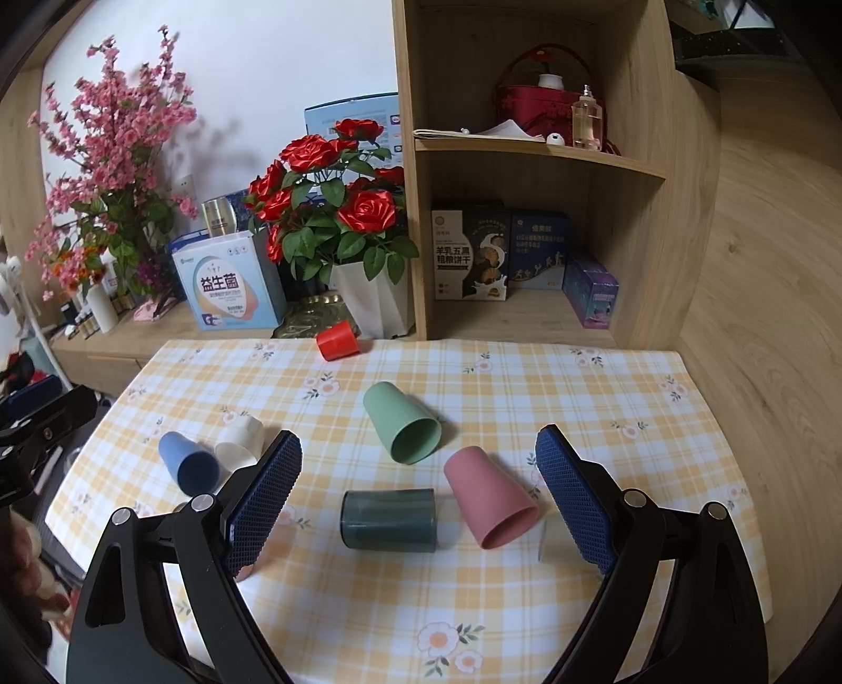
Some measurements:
As the crow flies, the dark teal cup at [388, 520] to the red cup at [338, 341] is 0.339m.
Measured point to point, the checked tablecloth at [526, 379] and the white flowerpot at [376, 300] are 0.288m apart.
The red cup at [338, 341] has a width of 0.070m.
The camera is separated from the pink cup at [492, 498] by 0.274m.
